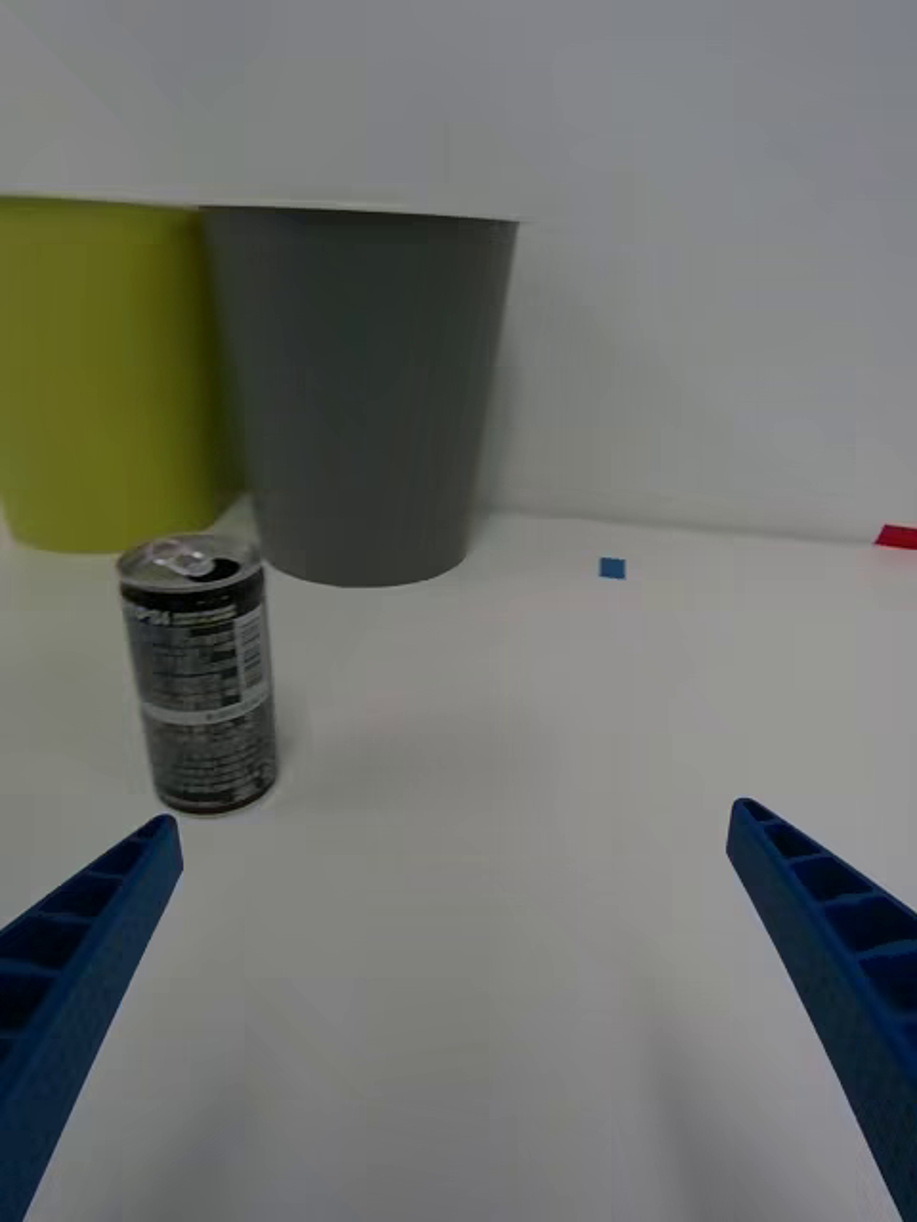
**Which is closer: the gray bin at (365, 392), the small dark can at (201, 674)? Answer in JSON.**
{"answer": "small dark can"}

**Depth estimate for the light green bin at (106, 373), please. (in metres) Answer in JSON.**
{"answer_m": 0.485}

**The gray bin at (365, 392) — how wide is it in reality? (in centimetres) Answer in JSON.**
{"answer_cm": 16.5}

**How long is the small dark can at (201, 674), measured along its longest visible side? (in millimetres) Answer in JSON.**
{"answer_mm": 112}

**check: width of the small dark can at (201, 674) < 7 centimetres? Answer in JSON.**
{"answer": true}

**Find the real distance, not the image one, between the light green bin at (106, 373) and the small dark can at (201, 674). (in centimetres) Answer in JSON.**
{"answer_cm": 30.9}

